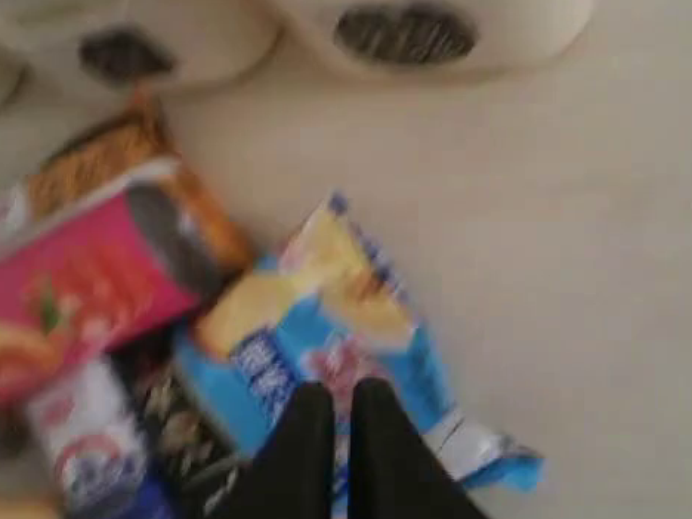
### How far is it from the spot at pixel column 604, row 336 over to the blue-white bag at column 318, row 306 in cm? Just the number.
12.8

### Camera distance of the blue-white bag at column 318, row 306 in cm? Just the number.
33.9

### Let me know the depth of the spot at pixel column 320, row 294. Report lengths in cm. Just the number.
34.0

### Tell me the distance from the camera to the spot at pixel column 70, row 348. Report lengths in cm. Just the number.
33.9

